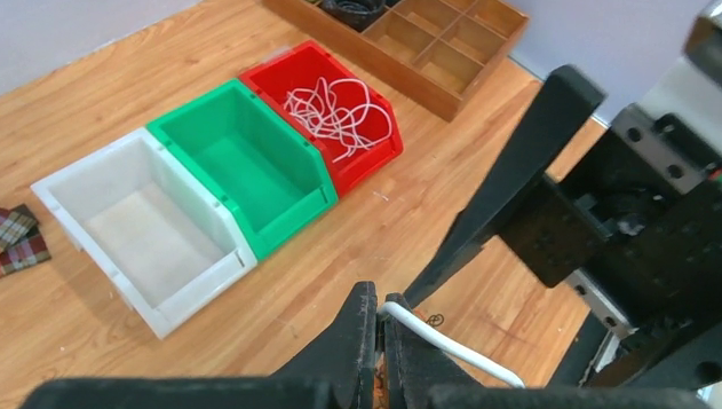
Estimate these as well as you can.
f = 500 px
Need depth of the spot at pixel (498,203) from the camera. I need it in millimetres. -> Approx. 197 mm.
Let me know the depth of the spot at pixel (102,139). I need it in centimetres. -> Approx. 60.4 cm.
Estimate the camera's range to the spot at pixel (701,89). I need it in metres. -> Approx. 0.168 m.
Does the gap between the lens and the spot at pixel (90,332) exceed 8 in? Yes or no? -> Yes.
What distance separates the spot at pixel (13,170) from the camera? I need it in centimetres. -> Approx. 56.3 cm.
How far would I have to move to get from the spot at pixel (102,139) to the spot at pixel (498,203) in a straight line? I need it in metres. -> Approx. 0.550 m.
